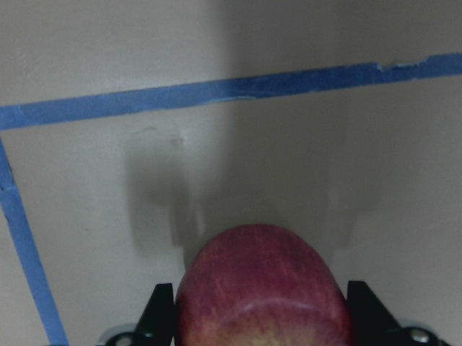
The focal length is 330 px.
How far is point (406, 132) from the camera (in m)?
0.157
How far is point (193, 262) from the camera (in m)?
0.151
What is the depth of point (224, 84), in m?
0.144
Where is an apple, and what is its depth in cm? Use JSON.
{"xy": [257, 287], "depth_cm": 12.2}
